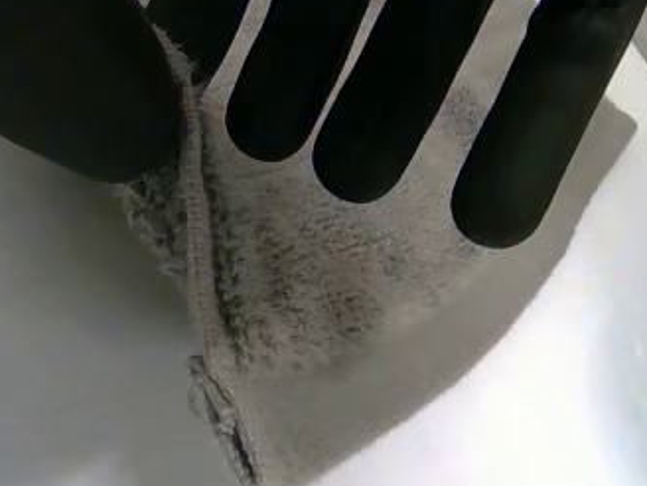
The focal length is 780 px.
What distance is there between point 288,28 and point 571,192?
A) 32.6 inches
B) 9.5 inches
C) 17.6 inches
Answer:
B
Please report the distance between the lens and point 312,433.
A) 3.2 inches
B) 6.7 inches
Answer:
B
Give the depth of point 158,295 relative to the camera.
A) 2.9 inches
B) 6.3 inches
Answer:
B
Checking: how far is point 275,317 from my camera right now?
A) 7.0 inches
B) 9.9 inches
C) 13.9 inches
D) 5.0 inches
Answer:
A
how about point 612,85, is it farther than 10 inches from the camera
A) No
B) Yes
Answer:
B
Is point 310,374 located more distant from the camera compared to point 288,28?
A) Yes
B) No
Answer:
A
Can you tell how far point 571,192 is from the camera?
A) 13.6 inches
B) 50.6 inches
C) 7.0 inches
D) 26.2 inches
Answer:
A
How far off is point 158,295 from point 275,317?
A) 1.2 inches
B) 2.3 inches
C) 0.6 inches
D) 4.3 inches
Answer:
A
